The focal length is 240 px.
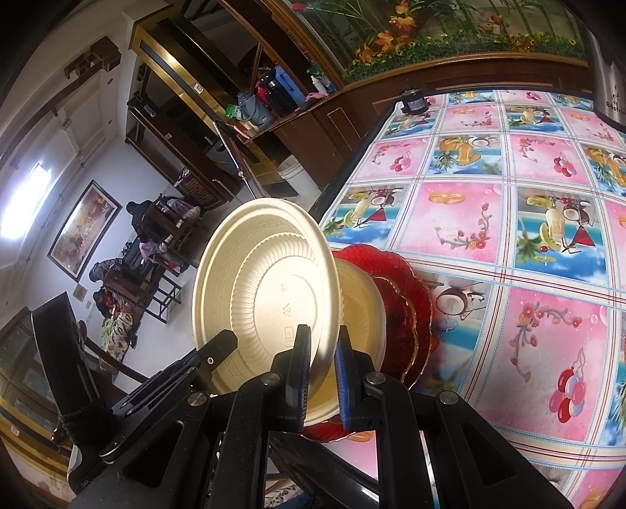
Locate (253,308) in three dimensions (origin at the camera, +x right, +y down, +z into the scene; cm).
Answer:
(-5.7, 3.4, 20.2)

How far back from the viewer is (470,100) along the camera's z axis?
0.38 m

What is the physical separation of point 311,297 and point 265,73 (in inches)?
76.52

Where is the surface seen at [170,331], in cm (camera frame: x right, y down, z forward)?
(-170.1, 70.9, 231.7)

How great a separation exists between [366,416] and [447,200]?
11.88 inches

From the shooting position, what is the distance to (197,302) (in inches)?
7.35

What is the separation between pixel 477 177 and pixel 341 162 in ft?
4.71

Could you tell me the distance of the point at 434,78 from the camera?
831 mm

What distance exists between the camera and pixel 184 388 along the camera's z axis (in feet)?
0.32

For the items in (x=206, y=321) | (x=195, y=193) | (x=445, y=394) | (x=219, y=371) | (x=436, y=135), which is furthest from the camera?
(x=195, y=193)

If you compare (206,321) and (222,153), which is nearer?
(206,321)

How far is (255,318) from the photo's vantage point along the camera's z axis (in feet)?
0.65

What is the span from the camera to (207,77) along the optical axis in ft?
4.66

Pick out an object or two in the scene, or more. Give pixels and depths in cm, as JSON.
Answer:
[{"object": "cream bowl", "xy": [364, 309], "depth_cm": 15.3}, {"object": "tablecloth", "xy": [489, 235], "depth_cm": 22.1}]

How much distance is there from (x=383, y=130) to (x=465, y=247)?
0.41 m

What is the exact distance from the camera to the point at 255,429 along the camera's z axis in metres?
0.05

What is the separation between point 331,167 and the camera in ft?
5.44

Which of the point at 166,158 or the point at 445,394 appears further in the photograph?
the point at 166,158
